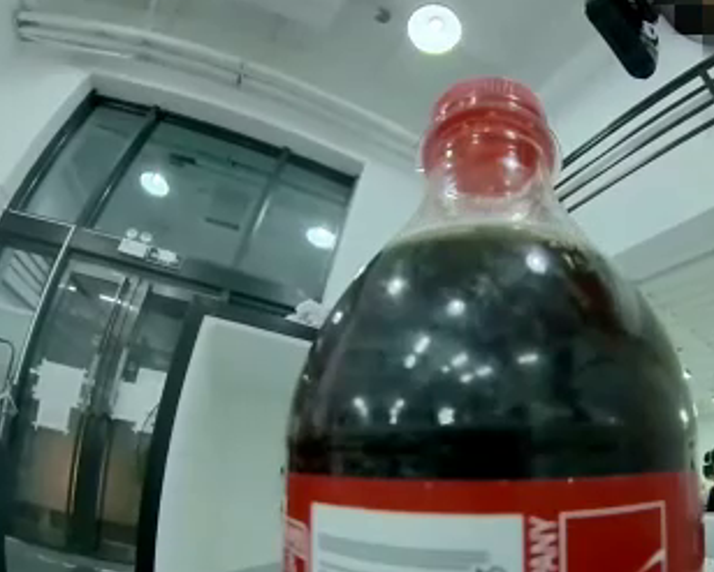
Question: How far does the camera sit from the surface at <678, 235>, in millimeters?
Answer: 1496 mm

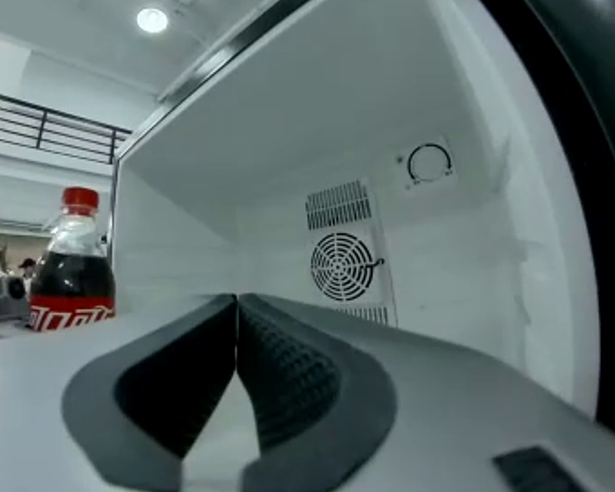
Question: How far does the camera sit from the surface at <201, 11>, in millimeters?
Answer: 2761 mm

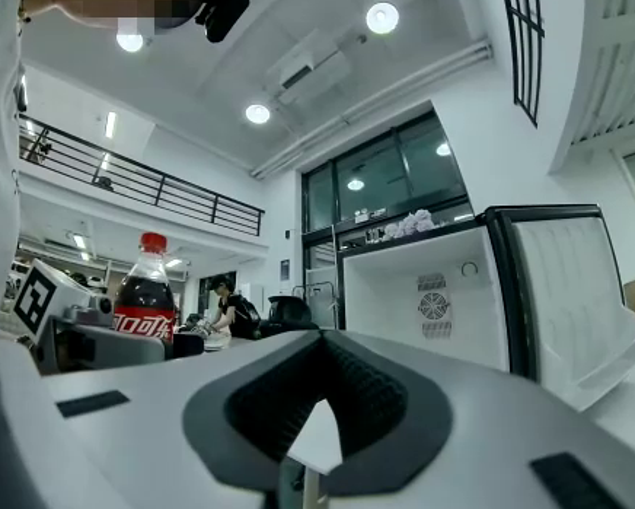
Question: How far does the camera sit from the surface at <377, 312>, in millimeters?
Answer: 720 mm

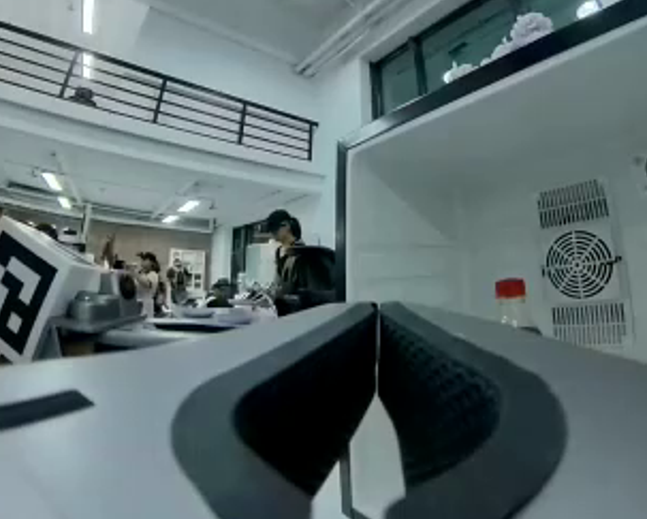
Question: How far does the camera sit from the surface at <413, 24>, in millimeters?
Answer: 3306 mm

